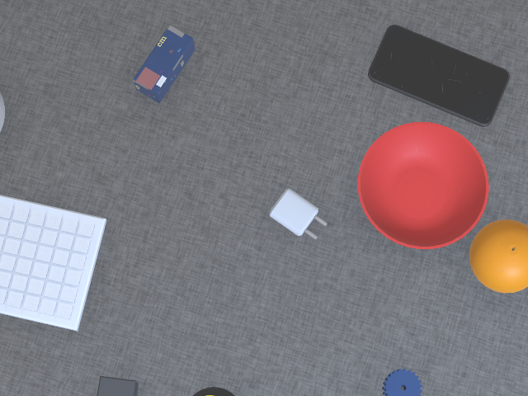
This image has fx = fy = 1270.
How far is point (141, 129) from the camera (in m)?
1.470
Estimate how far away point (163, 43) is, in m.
1.451
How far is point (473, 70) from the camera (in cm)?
147.7
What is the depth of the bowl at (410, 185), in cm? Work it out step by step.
Real size ≈ 14.4 cm
Edge pixels: (358, 185), (487, 185)
Size in pixels = 487 - 358 = 129 px
Depth = focal length × real size / size in pixels = 1270 × 14.4 / 129 = 141.8 cm
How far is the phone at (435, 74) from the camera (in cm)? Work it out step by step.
Real size ≈ 15.4 cm
Edge pixels: (377, 50), (500, 101)
Size in pixels = √((500 - 377)² + (101 - 50)²) = 133 px
Depth = focal length × real size / size in pixels = 1270 × 15.4 / 133 = 147.1 cm
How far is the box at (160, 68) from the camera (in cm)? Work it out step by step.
Real size ≈ 8.3 cm
Edge pixels: (144, 94), (184, 33)
Size in pixels = √((184 - 144)² + (94 - 33)²) = 73 px
Depth = focal length × real size / size in pixels = 1270 × 8.3 / 73 = 144.4 cm
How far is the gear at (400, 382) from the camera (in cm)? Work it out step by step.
Real size ≈ 4.0 cm
Edge pixels: (384, 382), (420, 382)
Size in pixels = 420 - 384 = 36 px
Depth = focal length × real size / size in pixels = 1270 × 4.0 / 36 = 141.1 cm
